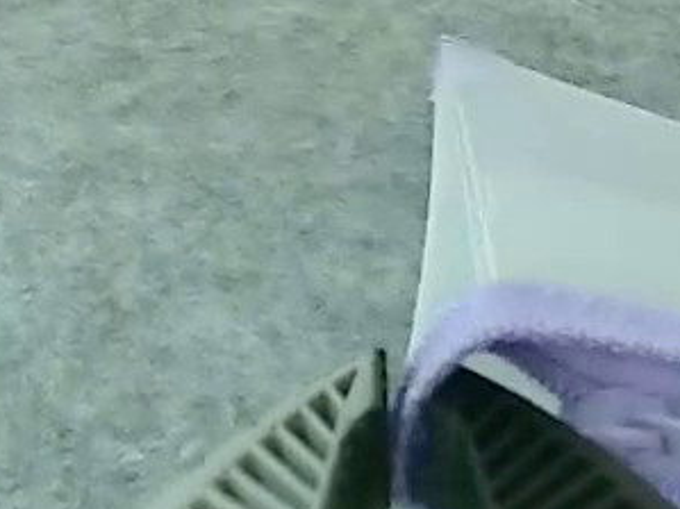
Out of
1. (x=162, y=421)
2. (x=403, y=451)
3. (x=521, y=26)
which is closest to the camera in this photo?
(x=403, y=451)

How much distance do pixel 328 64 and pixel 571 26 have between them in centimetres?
9.0

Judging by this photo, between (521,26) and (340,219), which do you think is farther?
(521,26)

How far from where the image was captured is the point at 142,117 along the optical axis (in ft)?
1.01

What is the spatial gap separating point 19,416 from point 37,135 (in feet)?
0.29

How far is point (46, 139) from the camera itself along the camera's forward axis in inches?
11.83

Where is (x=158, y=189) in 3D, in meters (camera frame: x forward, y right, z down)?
(0.293, -0.050, -0.018)

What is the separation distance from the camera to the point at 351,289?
27.9 centimetres

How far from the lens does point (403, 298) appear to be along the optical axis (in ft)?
0.91

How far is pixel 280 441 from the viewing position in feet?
0.38

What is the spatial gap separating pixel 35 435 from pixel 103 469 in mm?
18

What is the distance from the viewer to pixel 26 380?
0.26m

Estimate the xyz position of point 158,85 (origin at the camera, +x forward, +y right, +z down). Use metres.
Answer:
(0.317, -0.054, -0.051)

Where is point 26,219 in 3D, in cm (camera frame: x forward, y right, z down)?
(28.4, -8.2, -1.0)

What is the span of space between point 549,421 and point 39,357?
17.3 cm

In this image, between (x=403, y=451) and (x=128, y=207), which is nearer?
(x=403, y=451)

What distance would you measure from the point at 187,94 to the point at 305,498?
0.741ft

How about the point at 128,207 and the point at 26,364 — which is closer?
the point at 26,364

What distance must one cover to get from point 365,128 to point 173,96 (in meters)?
0.06

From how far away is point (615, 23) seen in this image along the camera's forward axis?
1.168ft

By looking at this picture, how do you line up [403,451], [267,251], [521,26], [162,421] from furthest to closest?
[521,26], [267,251], [162,421], [403,451]

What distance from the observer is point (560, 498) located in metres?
0.10

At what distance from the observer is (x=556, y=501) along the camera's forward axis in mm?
102
